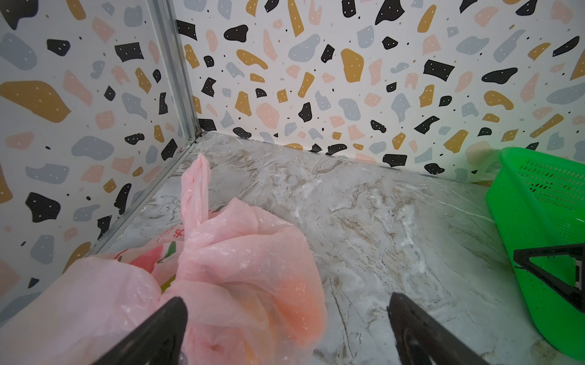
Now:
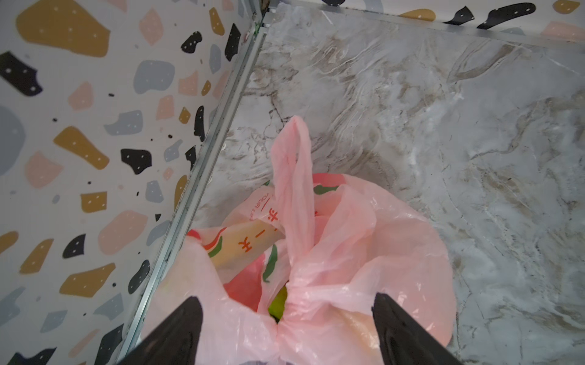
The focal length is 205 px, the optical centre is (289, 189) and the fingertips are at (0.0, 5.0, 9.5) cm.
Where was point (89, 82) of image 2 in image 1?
[33, 133]
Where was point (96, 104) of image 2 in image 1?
[29, 149]
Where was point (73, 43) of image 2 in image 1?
[37, 108]
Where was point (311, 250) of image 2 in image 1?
[201, 224]
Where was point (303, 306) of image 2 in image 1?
[190, 267]
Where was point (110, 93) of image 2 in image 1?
[48, 146]
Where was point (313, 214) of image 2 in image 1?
[207, 206]
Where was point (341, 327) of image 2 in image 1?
[219, 287]
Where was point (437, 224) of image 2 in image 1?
[318, 254]
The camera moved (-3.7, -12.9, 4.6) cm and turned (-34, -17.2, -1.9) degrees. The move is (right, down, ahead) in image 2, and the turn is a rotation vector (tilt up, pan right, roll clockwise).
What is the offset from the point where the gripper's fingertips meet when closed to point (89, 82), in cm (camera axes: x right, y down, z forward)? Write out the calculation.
Same point in image 1: (33, 133)
Lens distortion: small
Without the rotation = (33, 133) rotated by (34, 17.2, 1.9) degrees = (95, -5)
Parallax in y = -5 − 82 = -87 px
Pixels from centre = -5 − 189 = -194 px
Depth = (focal length × move down − pixels from centre × move ahead) ÷ parallax = (205 × (-12.9) − (-194) × 4.6) ÷ (-87) = (-2644.5 − (-892.4)) ÷ (-87) = -1752.1 ÷ (-87) = 20.1 cm
Right of the camera ≈ -19.6 cm
Down from the camera ≈ -10.0 cm
Offset = (right, down, depth) − fingertips = (-19.6, -10.0, 20.1) − (0.0, 5.0, 9.5) = (-19.6, -15.0, 10.6) cm
Is that point where the fingertips would close? no
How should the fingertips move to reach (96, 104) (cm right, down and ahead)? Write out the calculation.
Same point in image 1: (29, 149)
Lens distortion: small
Without the rotation = (29, 149) rotated by (34, 17.2, 1.9) degrees = (101, 17)
Parallax in y = 17 − 104 = -87 px
Pixels from centre = 17 − 189 = -172 px
Depth = (focal length × move down − pixels from centre × move ahead) ÷ parallax = (205 × (-12.9) − (-172) × 4.6) ÷ (-87) = (-2644.5 − (-791.2)) ÷ (-87) = -1853.3 ÷ (-87) = 21.3 cm
Right of the camera ≈ -20.1 cm
Down from the camera ≈ -8.4 cm
Offset = (right, down, depth) − fingertips = (-20.1, -8.4, 21.3) − (0.0, 5.0, 9.5) = (-20.1, -13.4, 11.8) cm
Is that point where the fingertips would close? no
